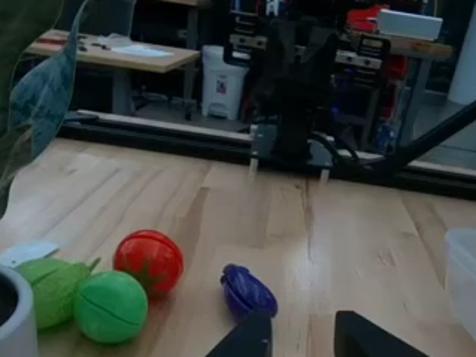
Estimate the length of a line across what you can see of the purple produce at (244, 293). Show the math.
Real span ≈ 3.4 cm
Opposite edges: (225, 303), (264, 284)
Apparent span = √((264 − 225)² + (303 − 284)²) = 43 px
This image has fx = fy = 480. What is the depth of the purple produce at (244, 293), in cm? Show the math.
Depth = focal length × real span / apparent span = 480 × 3.4 / 43 = 38.0 cm
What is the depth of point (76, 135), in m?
0.746
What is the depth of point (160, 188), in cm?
60.4
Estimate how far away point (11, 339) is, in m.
0.228
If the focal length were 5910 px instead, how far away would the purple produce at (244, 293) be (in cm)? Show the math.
Depth = focal length × real span / apparent span = 5910 × 3.4 / 43 = 467.3 cm
